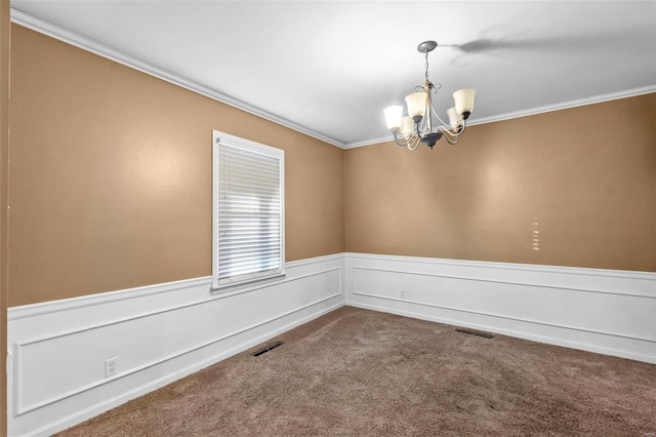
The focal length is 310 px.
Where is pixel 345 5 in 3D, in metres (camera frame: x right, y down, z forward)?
(0.11, -1.32, 1.90)

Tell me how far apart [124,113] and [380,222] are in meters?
3.57

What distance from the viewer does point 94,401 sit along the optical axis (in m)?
2.28

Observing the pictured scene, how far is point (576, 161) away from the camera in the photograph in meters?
3.49

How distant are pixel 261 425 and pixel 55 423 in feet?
4.56

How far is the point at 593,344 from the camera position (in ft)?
11.1

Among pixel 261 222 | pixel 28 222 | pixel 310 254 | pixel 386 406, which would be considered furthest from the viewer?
pixel 310 254

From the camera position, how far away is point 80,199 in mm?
2230

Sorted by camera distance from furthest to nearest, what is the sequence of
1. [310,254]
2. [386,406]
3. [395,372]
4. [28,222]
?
1. [310,254]
2. [395,372]
3. [386,406]
4. [28,222]

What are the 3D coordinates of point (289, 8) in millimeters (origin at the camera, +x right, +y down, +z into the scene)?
(-241, -1312, 1928)

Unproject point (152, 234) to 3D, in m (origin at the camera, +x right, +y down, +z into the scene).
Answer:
(-1.51, 0.14, 2.65)

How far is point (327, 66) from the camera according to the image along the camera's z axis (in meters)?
2.64

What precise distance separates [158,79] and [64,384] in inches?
97.3

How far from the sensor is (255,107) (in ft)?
11.7

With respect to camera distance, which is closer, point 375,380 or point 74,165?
point 74,165

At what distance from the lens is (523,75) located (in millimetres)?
2857

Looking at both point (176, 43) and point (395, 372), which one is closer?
point (176, 43)

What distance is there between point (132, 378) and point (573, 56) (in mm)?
4459

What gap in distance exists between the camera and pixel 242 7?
1925mm

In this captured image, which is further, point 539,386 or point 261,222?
point 261,222

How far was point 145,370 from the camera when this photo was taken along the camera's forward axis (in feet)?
8.41

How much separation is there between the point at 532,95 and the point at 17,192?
4.54 meters

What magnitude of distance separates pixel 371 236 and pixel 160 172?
3237mm
